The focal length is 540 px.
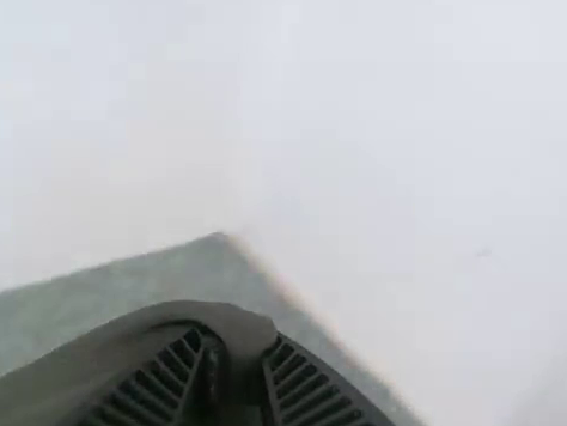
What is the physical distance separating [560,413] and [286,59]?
1.450 ft

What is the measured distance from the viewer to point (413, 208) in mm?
529

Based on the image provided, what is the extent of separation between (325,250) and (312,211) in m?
0.049

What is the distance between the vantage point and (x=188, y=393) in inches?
3.99

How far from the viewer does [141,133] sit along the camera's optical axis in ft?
1.877

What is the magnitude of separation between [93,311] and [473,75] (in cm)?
43.3

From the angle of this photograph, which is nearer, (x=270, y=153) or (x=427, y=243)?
(x=427, y=243)

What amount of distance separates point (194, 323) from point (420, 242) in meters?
0.434

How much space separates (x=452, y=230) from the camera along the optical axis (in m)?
0.501

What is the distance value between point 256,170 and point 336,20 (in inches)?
8.44

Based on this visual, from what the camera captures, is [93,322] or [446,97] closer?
[446,97]

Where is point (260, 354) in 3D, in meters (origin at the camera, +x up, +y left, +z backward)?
(-0.031, 0.005, -0.118)

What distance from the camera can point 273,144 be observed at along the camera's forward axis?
2.164 feet

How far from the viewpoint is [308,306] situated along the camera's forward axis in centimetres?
64.7

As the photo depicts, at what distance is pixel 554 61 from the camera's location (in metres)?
0.410

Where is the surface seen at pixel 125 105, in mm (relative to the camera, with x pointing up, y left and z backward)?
(107, 158, -542)

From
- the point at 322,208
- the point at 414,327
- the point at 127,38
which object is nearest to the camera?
the point at 127,38

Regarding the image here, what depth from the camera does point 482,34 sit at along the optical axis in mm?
447

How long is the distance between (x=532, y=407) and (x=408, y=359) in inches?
5.12

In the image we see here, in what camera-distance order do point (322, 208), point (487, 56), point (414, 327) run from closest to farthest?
point (487, 56) < point (414, 327) < point (322, 208)

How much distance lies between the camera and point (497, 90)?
17.58 inches

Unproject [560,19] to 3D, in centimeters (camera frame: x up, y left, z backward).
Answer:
(14.0, -20.1, -40.3)
